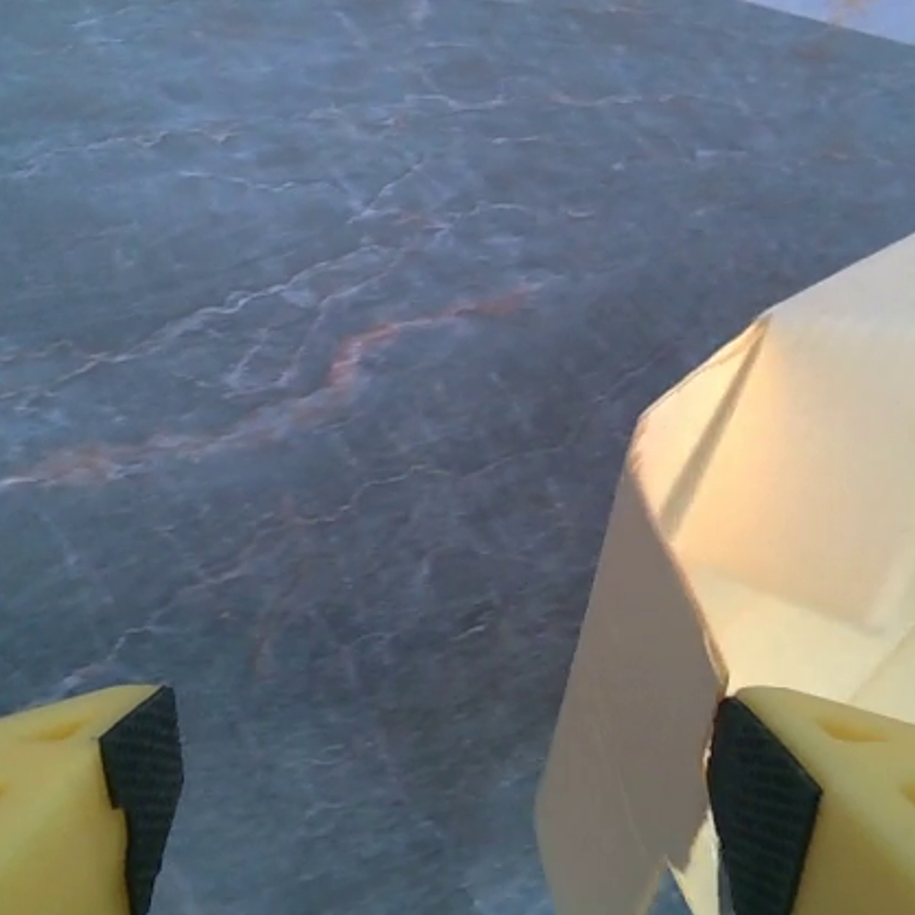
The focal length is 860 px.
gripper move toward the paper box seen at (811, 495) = Right 56 millimetres, then up 2 millimetres, then forward 45 millimetres.
